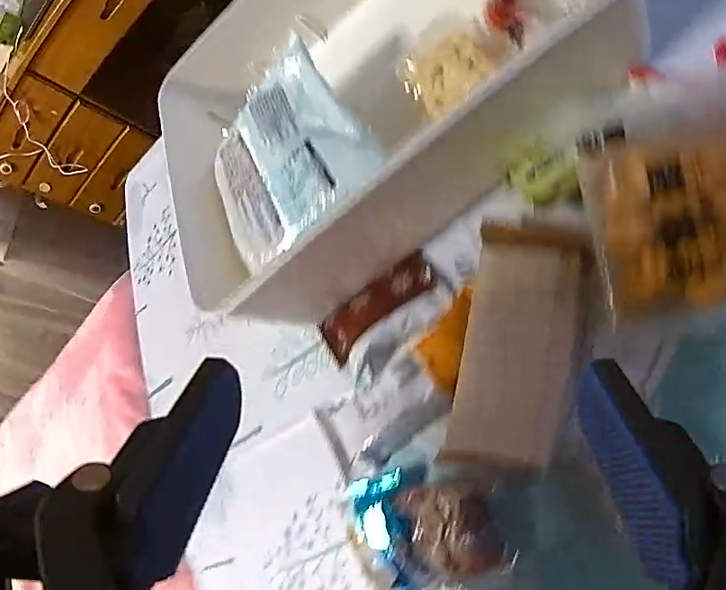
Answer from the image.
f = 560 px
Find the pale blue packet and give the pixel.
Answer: (281, 149)
